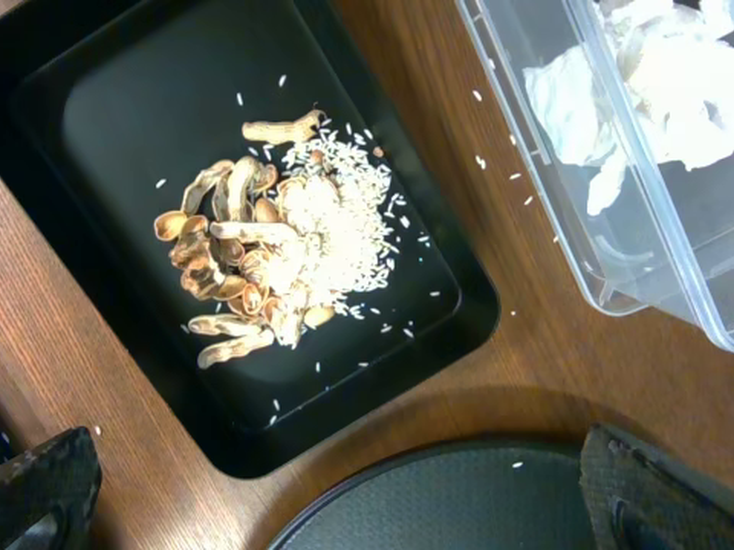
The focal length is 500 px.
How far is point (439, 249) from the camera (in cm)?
31.0
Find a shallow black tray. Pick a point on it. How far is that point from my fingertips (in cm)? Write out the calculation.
Where the fingertips would meet: pixel (338, 452), depth ≈ 9.5 cm
Shallow black tray: pixel (95, 84), depth ≈ 28.4 cm
Ahead = object depth − fingertip depth = 28.4 − 9.5 = 18.9 cm
Right of the fingertips ≈ -14.2 cm
Down from the fingertips ≈ -14.5 cm
Total distance = √(ahead² + right² + down²) = √(18.9² + (-14.2)² + (-14.5)²) = 27.7 cm
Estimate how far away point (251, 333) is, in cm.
30.7
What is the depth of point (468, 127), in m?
0.301
